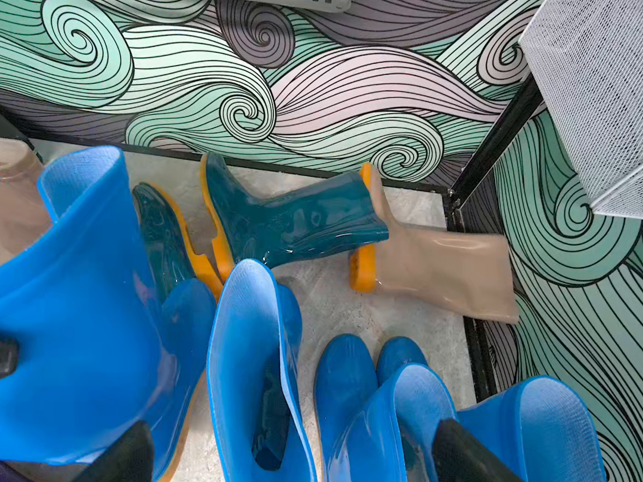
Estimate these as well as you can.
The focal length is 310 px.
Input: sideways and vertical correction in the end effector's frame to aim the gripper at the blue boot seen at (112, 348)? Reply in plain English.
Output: To line the gripper up with the blue boot seen at (112, 348) in its own frame, it should move 10.8cm to the left and 4.1cm down.
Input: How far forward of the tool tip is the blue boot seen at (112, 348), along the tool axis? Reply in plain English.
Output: Along the gripper's pointing direction, the blue boot seen at (112, 348) lies ahead of the fingertips by 8.4cm.
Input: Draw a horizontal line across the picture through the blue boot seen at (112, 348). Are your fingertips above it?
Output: No.
